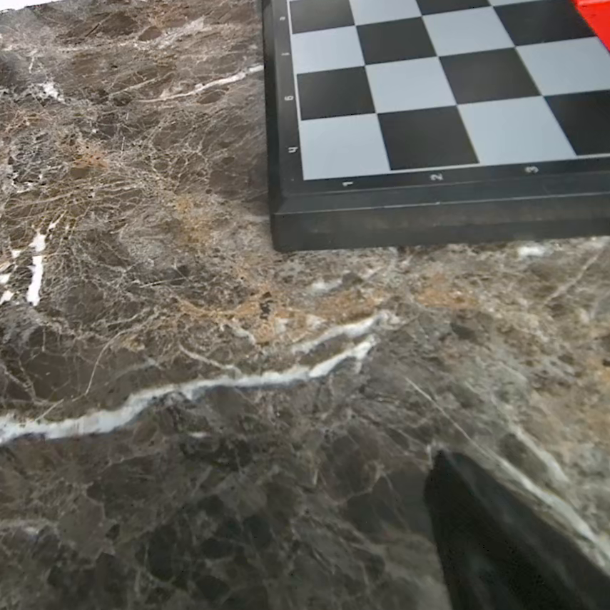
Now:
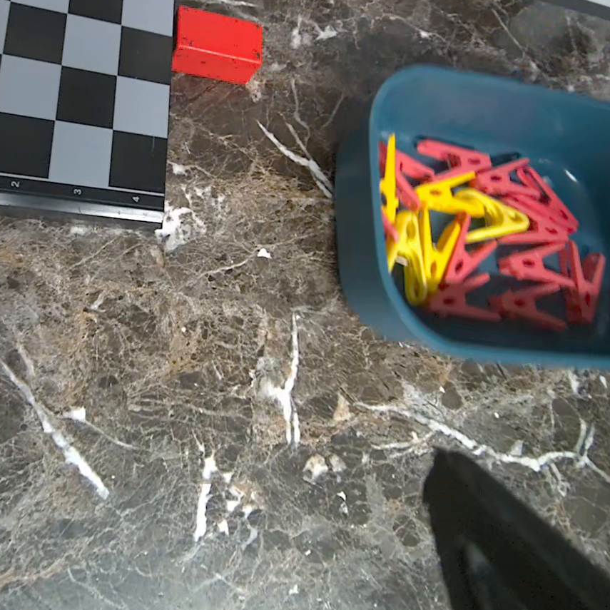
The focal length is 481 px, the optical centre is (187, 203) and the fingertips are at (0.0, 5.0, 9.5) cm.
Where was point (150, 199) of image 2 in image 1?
out of view
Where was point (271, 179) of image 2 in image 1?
out of view
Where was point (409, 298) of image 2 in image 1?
out of view
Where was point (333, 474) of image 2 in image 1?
out of view
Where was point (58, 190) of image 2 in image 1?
[502, 173]
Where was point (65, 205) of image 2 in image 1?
[521, 190]
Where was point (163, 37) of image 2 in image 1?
[554, 0]
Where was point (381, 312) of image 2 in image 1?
out of view
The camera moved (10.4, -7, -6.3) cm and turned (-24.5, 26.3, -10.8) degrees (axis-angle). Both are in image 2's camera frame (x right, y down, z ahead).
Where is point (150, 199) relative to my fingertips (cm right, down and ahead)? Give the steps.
Same point in image 1: out of view, so can't triangulate
Depth by eye ≈ 26.7 cm
Right of the camera = (x − centre x) × depth ÷ focal length = (150 − 187) × 26.7 ÷ 481 = -2.1 cm
Down from the camera = (y − centre y) × depth ÷ focal length = (199 − 203) × 26.7 ÷ 481 = -0.2 cm
Offset = (right, down, depth) − fingertips = (-2.1, -0.2, 26.7) − (0.0, 5.0, 9.5) = (-2.1, -5.2, 17.2) cm
Between the fingers? no
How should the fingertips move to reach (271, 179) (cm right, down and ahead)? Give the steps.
Same point in image 1: out of view, so can't triangulate
Depth by eye ≈ 32.6 cm
Right of the camera = (x − centre x) × depth ÷ focal length = (271 − 187) × 32.6 ÷ 481 = 5.7 cm
Down from the camera = (y − centre y) × depth ÷ focal length = (179 − 203) × 32.6 ÷ 481 = -1.6 cm
Offset = (right, down, depth) − fingertips = (5.7, -1.6, 32.6) − (0.0, 5.0, 9.5) = (5.7, -6.6, 23.1) cm
Between the fingers? no
